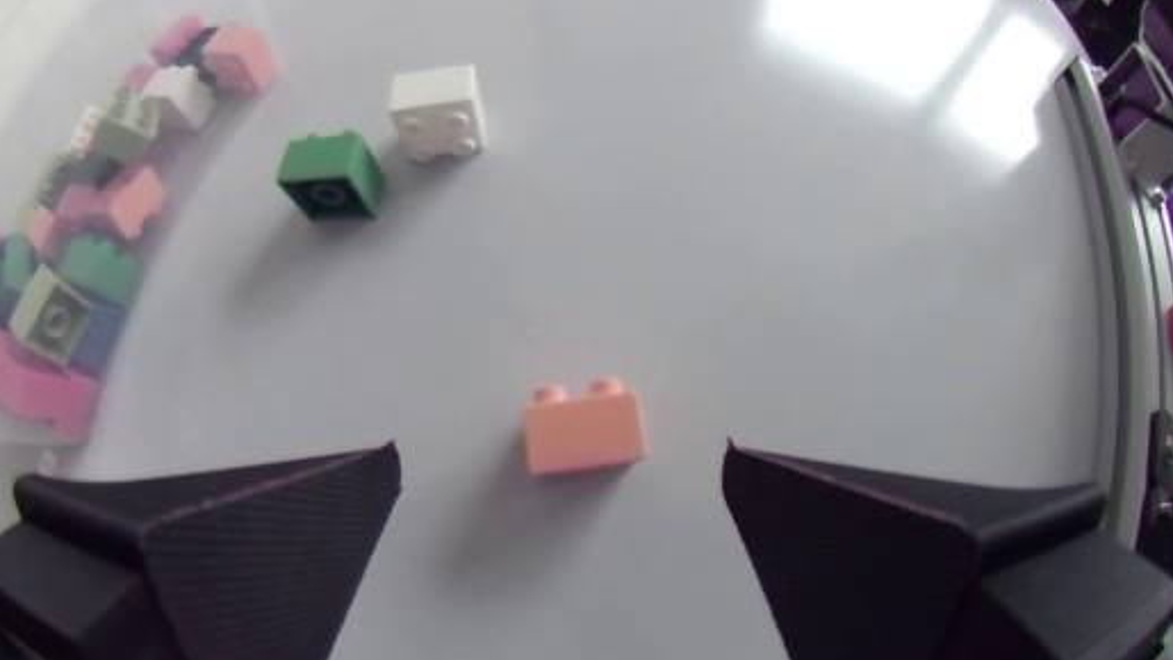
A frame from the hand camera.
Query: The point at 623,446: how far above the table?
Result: ~3.1 cm
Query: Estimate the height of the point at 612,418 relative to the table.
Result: ~3.1 cm
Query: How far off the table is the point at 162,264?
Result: ~0.0 cm
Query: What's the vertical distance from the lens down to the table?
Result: ~16.8 cm
